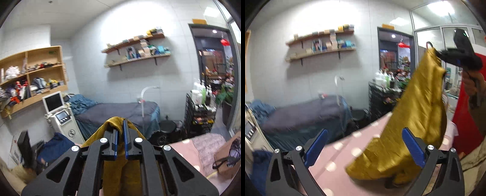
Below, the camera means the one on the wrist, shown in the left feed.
**Question:** Does point (167, 95) appear deeper in the image than the screen at (60, 114)?
**Answer:** yep

**Question:** how far away is point (172, 129) from the camera in this shot
**Answer:** 110.2 centimetres

**Question:** What's the depth to point (90, 85)?
**Answer:** 220.3 centimetres

**Question:** Depth of point (93, 120) minus depth of point (129, 139)?
**Answer:** 131.9 centimetres

**Question:** What's the distance from my viewpoint to point (149, 127)?
**Answer:** 113.1 centimetres

**Question:** Can you estimate how far point (90, 85) is from the screen at (60, 114)?
**Answer:** 117.7 centimetres

**Question:** How much distance separates the camera from point (176, 69)?
**Answer:** 120.0 centimetres

